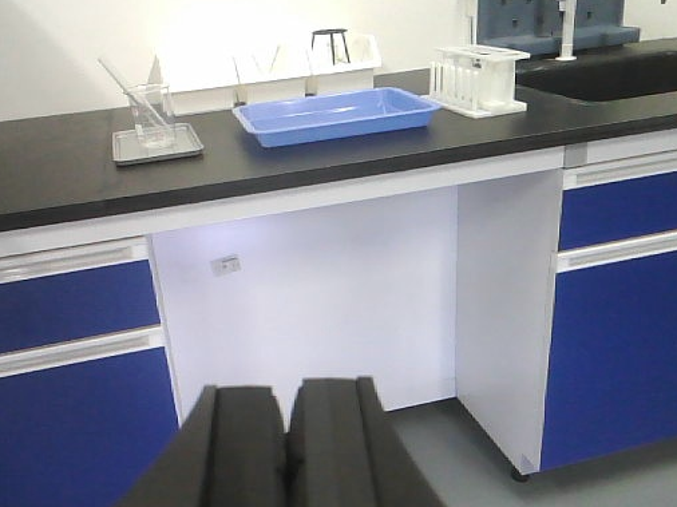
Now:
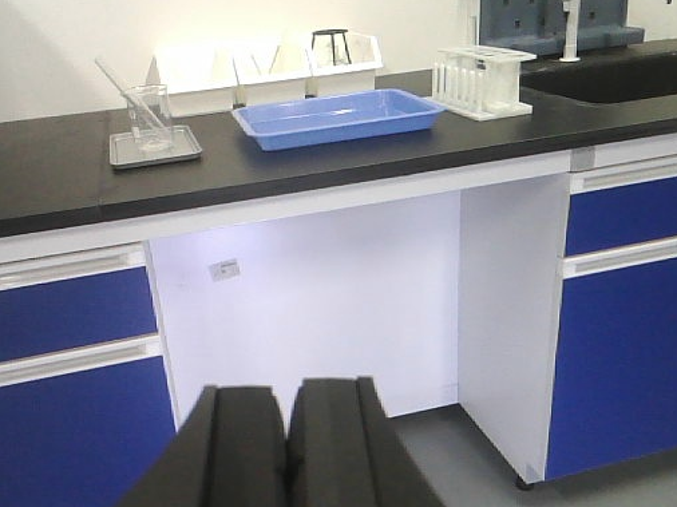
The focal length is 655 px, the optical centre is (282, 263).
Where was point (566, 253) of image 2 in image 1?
[560, 248]
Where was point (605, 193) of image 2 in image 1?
[598, 188]
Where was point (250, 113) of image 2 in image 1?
[251, 111]
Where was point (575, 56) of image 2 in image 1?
[572, 55]
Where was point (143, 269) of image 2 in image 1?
[146, 262]
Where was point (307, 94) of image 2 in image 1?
[306, 92]
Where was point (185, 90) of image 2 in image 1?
[187, 89]
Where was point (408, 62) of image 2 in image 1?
[407, 61]
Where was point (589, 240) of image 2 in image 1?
[582, 234]
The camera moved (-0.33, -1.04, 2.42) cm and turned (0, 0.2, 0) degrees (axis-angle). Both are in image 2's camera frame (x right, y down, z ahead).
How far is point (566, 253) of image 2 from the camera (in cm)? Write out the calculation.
Match in image 1: (560, 248)
Lens distortion: small
Without the rotation = (560, 248) rotated by (0, -0.2, 0) degrees = (557, 248)
Shift in x = 557 - 566 = -9 px, too small to triangulate
Estimated depth ~ 108.2 cm
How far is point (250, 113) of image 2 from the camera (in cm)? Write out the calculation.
Match in image 1: (251, 111)
Lens distortion: small
Without the rotation = (251, 111) rotated by (0, -0.2, 0) degrees = (249, 111)
Shift in y = 111 - 113 = -2 px, too small to triangulate
Estimated depth ~ 123.1 cm
